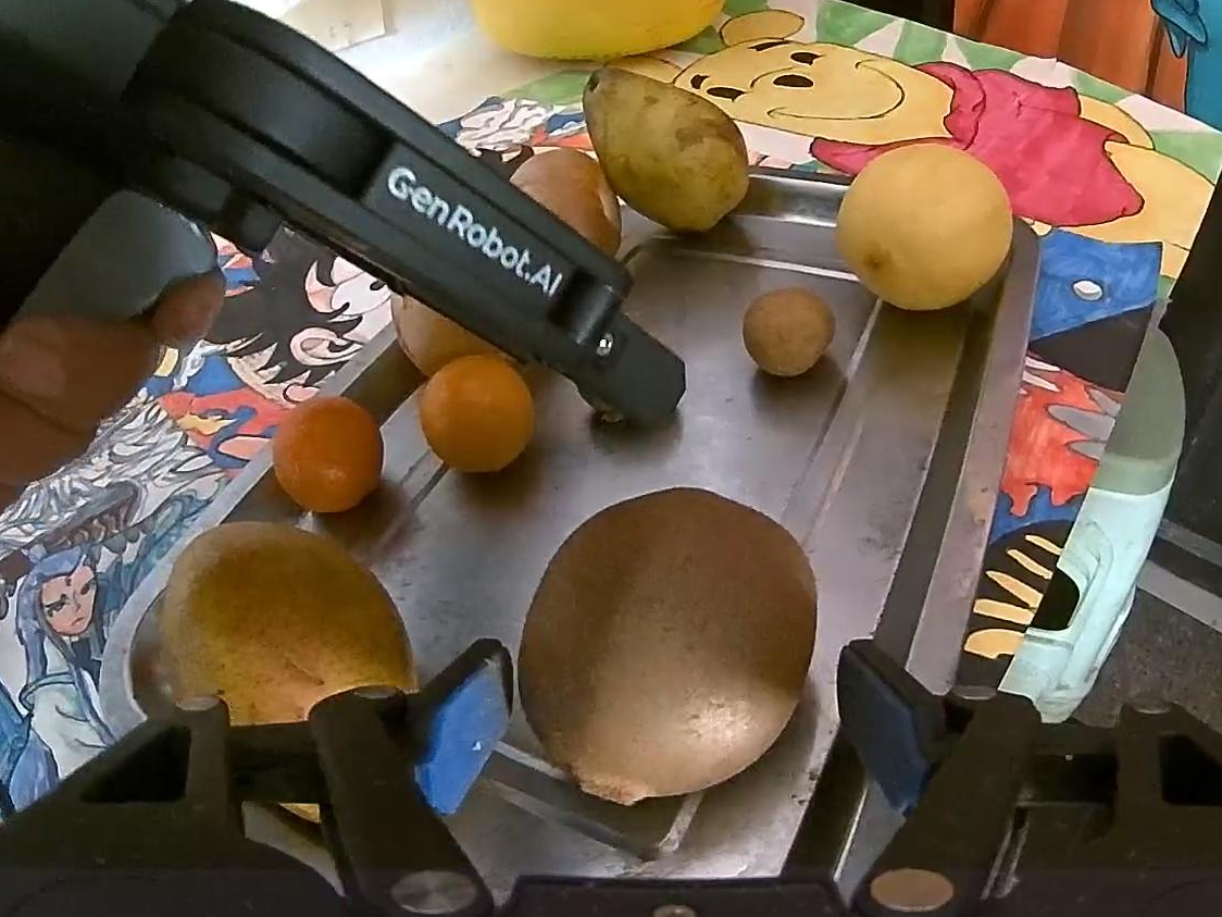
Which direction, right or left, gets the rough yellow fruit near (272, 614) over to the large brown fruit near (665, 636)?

right

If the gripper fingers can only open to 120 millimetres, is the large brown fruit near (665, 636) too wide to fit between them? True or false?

false

